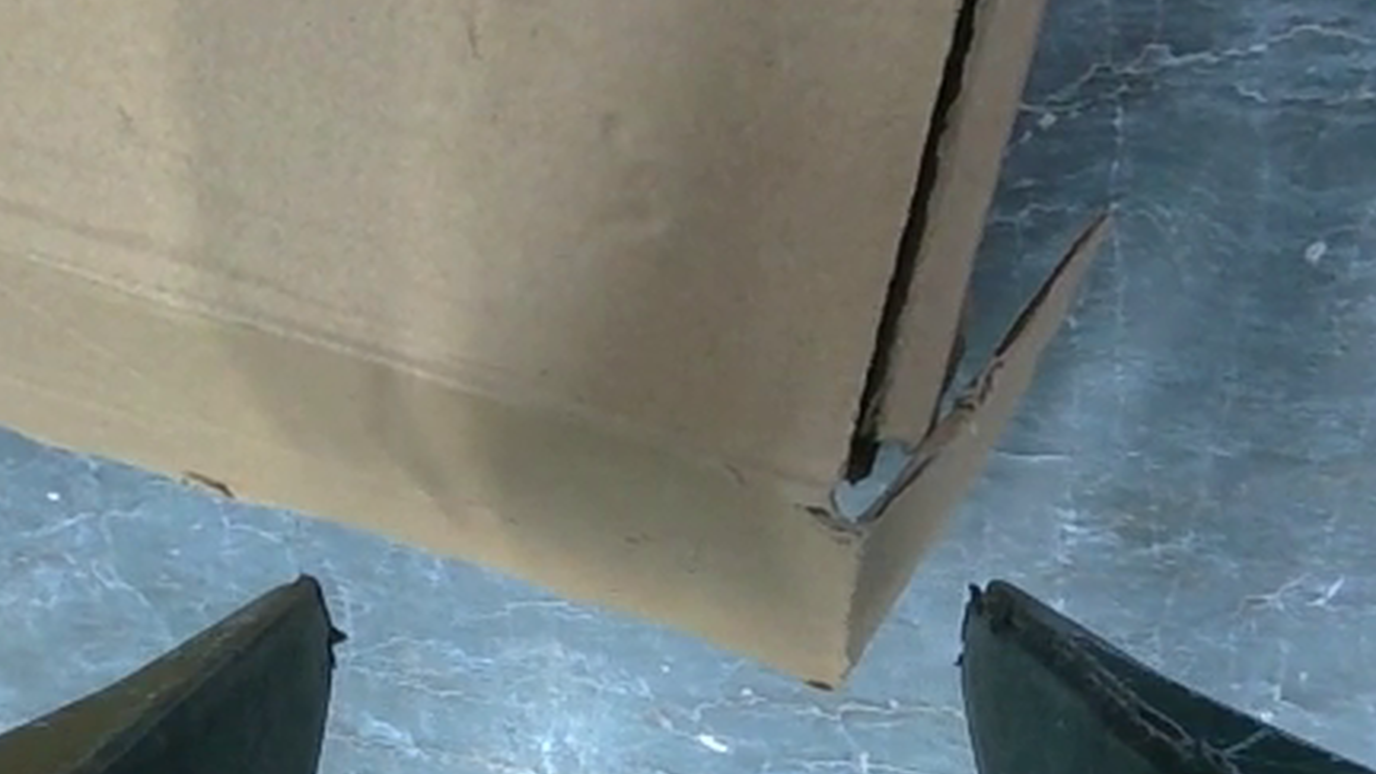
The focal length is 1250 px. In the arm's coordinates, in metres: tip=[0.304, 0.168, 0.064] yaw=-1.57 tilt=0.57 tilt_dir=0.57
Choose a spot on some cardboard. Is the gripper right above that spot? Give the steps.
Cardboard: at (434, 129)
Where the gripper would land: (640, 615)
Offset right in the image ≈ -0.018 m
Offset up in the image ≈ 0.057 m
Image right, in the arm's axes = (cos(yaw), sin(yaw)) = (cos(-1.57), sin(-1.57)) = (0.001, -1.000)
Image up, in the arm's axes = (-sin(yaw), cos(yaw)) = (1.000, 0.001)
Move = offset right × image right + offset up × image up = -0.018 × (0.001, -1.000) + 0.057 × (1.000, 0.001) = (0.057, 0.018) m
Target = tip + move = (0.304, 0.168) + (0.057, 0.018) = (0.361, 0.186) m
Distance to move = √(0.057² + 0.018²) = 0.060 m
Lined up (within 0.02 m)? 0.060 ≥ 0.02, so no
